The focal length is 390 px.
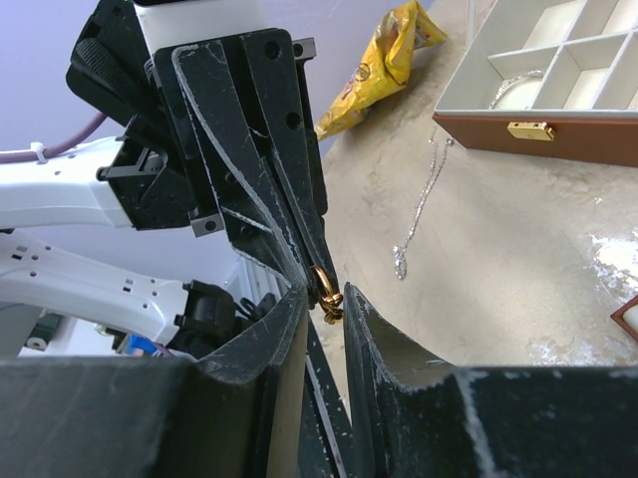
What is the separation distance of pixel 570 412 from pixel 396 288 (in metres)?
0.392

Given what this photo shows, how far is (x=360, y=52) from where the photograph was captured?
0.652m

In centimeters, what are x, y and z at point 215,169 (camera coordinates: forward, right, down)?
(19.0, -5.4, -3.6)

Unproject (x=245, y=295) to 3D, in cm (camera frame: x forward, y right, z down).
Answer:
(71.0, -14.7, 9.1)

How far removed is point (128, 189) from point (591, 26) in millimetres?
404

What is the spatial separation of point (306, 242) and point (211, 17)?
0.338 feet

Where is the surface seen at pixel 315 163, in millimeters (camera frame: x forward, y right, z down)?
(221, -6, -46)

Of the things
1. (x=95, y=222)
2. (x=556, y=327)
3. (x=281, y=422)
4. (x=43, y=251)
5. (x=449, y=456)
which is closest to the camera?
(x=449, y=456)

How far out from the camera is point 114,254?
726 millimetres

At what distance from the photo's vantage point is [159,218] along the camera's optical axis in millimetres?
305

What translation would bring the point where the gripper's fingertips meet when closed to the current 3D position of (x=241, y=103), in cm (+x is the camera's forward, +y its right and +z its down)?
(2.3, -3.6, -8.0)

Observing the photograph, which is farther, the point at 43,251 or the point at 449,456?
the point at 43,251

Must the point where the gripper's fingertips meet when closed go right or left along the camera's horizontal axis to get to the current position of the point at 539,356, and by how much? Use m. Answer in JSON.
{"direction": "right", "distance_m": 0.152}

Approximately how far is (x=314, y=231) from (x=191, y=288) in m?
0.364

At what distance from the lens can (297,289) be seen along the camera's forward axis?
5.33 inches

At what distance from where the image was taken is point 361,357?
0.084 metres

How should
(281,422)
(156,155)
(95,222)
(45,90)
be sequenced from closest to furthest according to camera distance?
(281,422)
(156,155)
(95,222)
(45,90)

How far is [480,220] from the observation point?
365 mm

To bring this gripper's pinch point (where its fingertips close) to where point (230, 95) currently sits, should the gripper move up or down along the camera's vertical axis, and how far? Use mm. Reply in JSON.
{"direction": "up", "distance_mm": 82}

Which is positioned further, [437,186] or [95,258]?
[95,258]

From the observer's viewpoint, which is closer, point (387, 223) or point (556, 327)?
point (556, 327)

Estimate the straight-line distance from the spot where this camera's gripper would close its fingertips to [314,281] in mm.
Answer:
8

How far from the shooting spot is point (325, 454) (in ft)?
1.287

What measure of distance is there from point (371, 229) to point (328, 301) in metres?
0.350

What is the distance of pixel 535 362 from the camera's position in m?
0.274

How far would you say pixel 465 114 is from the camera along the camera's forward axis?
35.0 centimetres

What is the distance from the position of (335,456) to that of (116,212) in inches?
11.84
